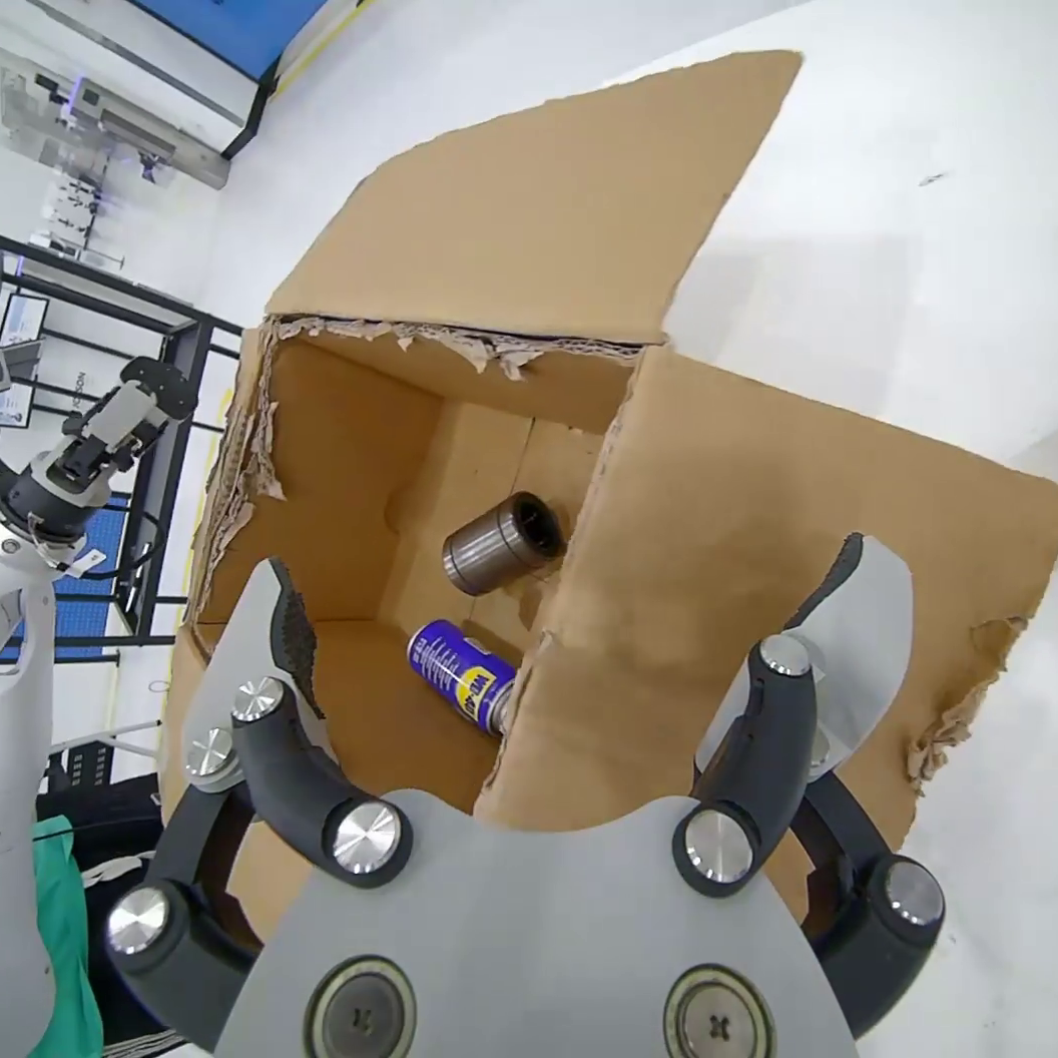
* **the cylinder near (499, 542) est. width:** 5 cm
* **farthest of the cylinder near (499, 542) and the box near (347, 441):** The box
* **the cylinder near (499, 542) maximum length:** 9 cm
